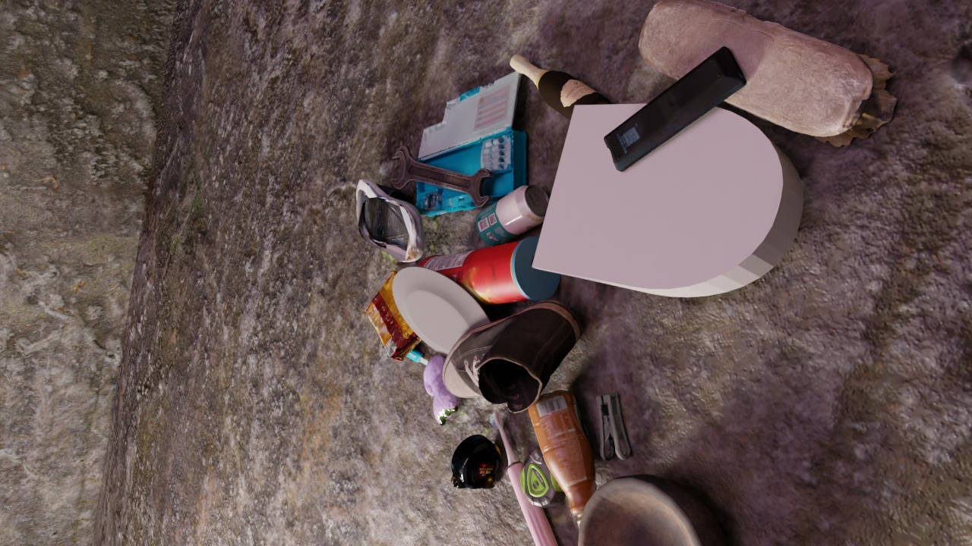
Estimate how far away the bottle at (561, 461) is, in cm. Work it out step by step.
Edge pixels: (539, 398), (580, 518)
Real span ≈ 14.9 cm
Span in pixels = √((580 - 539)² + (518 - 398)²) = 127 px
Focal length ≈ 700 px
Distance from the camera = focal length × real span / span in pixels = 700 × 14.9 / 127 = 82.1 cm
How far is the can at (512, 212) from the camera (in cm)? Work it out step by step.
Edge pixels: (478, 234), (548, 195)
Real span ≈ 10.6 cm
Span in pixels = √((548 - 478)² + (234 - 195)²) = 80 px
Distance from the camera = focal length × real span / span in pixels = 700 × 10.6 / 80 = 92.8 cm
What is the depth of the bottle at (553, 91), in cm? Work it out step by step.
Edge pixels: (514, 55), (593, 104)
Real span ≈ 11.9 cm
Span in pixels = √((593 - 514)² + (104 - 55)²) = 93 px
Distance from the camera = focal length × real span / span in pixels = 700 × 11.9 / 93 = 89.6 cm
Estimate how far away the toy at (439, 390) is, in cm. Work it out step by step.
Edge pixels: (431, 357), (449, 416)
Real span ≈ 9.1 cm
Span in pixels = √((449 - 431)² + (416 - 357)²) = 62 px
Distance from the camera = focal length × real span / span in pixels = 700 × 9.1 / 62 = 102.7 cm
